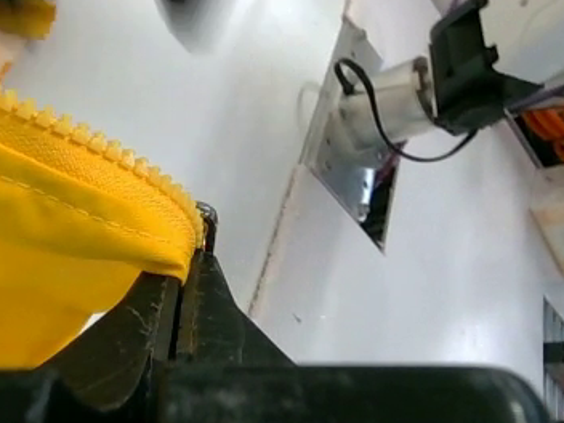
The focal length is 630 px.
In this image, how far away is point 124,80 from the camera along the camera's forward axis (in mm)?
387

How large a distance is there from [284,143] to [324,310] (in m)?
0.135

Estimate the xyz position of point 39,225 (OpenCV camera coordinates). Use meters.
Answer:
(-0.050, 0.003, 0.126)

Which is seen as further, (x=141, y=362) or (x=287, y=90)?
(x=287, y=90)

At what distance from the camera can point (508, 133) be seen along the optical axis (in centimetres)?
94.9

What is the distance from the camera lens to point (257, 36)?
0.514 metres

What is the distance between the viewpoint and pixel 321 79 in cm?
57.8

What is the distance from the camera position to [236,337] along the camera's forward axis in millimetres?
93

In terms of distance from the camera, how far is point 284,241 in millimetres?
476

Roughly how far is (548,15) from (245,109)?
0.216 meters

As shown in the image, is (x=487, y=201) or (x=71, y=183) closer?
(x=71, y=183)

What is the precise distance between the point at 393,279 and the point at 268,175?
17.9 centimetres

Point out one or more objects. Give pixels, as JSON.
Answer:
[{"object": "zipper teeth", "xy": [13, 103]}]

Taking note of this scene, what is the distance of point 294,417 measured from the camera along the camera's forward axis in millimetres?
34

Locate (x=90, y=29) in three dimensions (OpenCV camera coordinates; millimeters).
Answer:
(-118, -112, 374)

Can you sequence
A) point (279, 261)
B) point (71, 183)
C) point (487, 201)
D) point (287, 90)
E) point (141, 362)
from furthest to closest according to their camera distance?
point (487, 201)
point (287, 90)
point (279, 261)
point (71, 183)
point (141, 362)

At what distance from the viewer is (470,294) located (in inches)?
28.29

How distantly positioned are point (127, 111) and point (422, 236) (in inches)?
14.65
